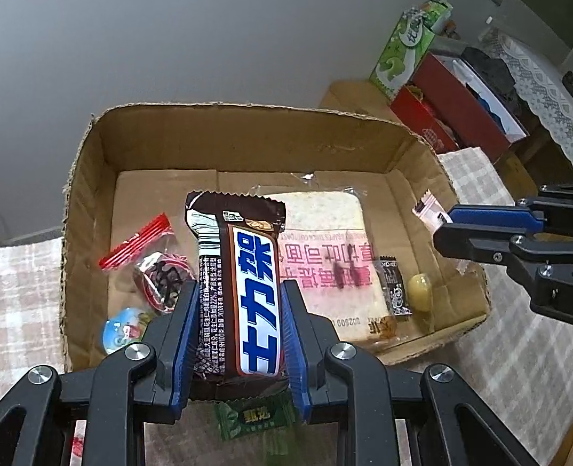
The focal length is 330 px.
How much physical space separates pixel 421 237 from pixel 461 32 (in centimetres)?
98.0

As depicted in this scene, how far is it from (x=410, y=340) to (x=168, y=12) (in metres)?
0.57

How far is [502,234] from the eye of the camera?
0.13 metres

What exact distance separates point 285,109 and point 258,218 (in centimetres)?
12.0

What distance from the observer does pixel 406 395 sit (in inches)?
2.87

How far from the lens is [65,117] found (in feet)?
1.64

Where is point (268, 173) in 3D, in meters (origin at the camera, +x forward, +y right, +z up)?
(0.261, -0.015, 0.048)

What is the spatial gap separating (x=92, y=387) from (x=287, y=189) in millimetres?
217

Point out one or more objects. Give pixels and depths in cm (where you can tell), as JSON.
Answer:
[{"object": "red-edged clear bag", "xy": [153, 267]}, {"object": "wrapped bread pack", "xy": [324, 256], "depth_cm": 19.8}, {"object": "green packet", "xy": [252, 421], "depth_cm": 17.0}, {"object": "red box", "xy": [455, 107], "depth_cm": 67.5}, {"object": "green carton", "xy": [410, 42], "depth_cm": 69.3}, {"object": "cardboard box", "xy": [247, 123], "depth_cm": 21.7}]

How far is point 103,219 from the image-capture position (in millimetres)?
190

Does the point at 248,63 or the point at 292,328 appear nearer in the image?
the point at 292,328

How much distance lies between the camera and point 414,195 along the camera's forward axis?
27.3 centimetres

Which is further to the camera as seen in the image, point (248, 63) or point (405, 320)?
point (248, 63)

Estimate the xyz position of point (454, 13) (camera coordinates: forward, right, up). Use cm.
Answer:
(72.9, 53.7, 63.0)

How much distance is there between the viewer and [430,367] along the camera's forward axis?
0.08 metres

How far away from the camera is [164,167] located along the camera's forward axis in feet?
0.75

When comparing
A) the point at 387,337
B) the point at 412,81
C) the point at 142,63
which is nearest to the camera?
the point at 387,337

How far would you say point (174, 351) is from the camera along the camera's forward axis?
0.08m
